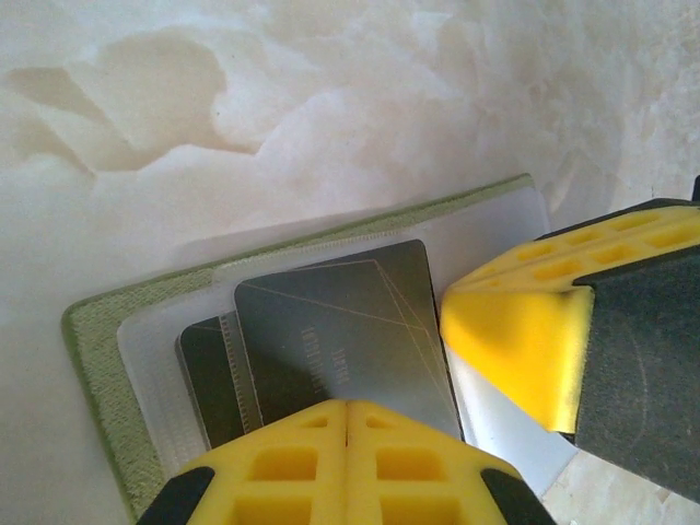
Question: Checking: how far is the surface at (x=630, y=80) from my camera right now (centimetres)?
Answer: 23.5 centimetres

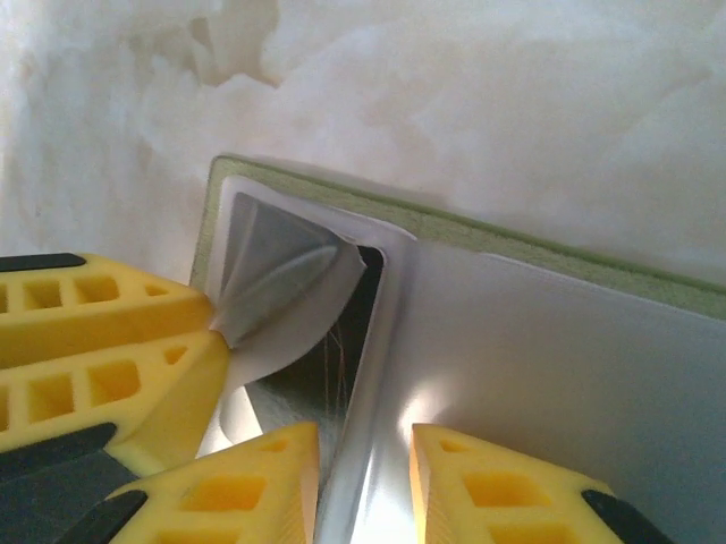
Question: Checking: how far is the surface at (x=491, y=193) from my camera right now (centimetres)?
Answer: 9.0 centimetres

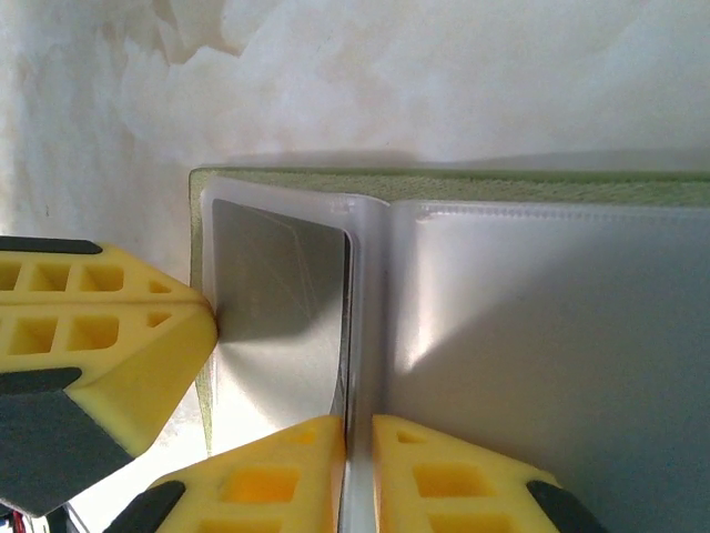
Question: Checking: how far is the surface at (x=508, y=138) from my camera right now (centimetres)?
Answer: 7.4 centimetres

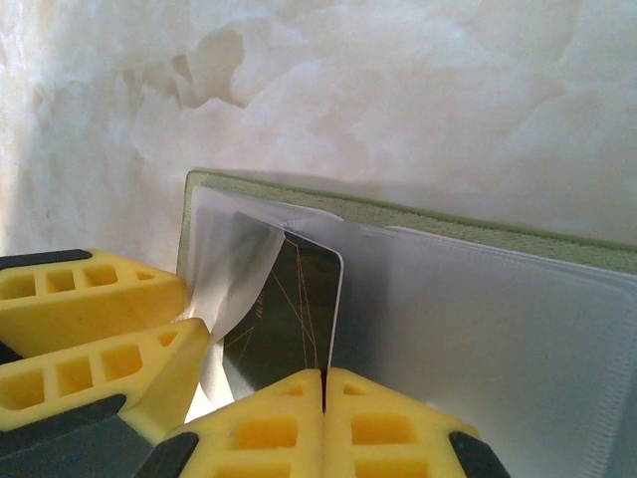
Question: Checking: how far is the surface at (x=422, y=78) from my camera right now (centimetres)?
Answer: 10.0 centimetres

